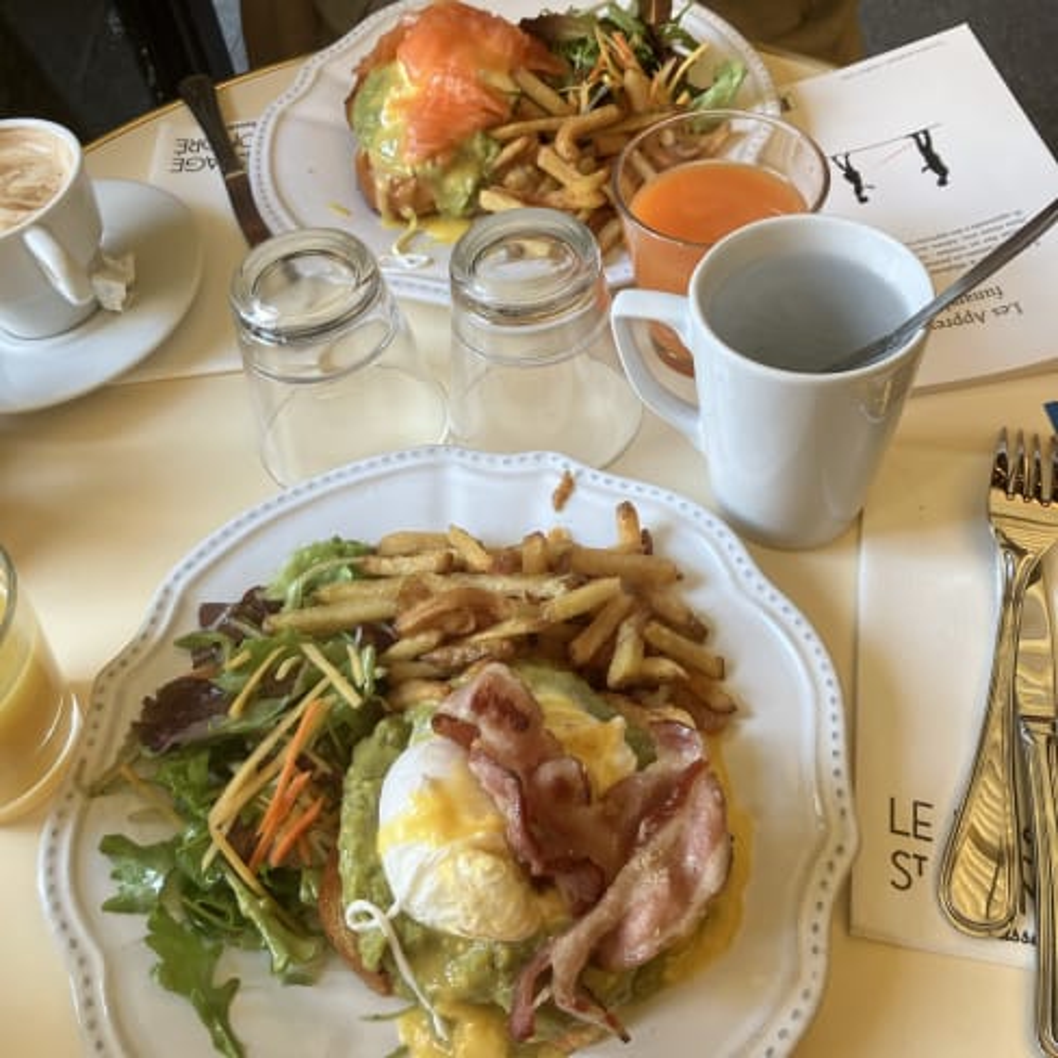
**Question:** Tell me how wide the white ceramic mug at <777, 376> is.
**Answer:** The width across the white ceramic mug at <777, 376> works out to 3.4 in.

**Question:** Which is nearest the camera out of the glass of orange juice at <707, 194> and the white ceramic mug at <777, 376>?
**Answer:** Of the two, the glass of orange juice at <707, 194> and the white ceramic mug at <777, 376>, the one nearest the camera is the white ceramic mug.

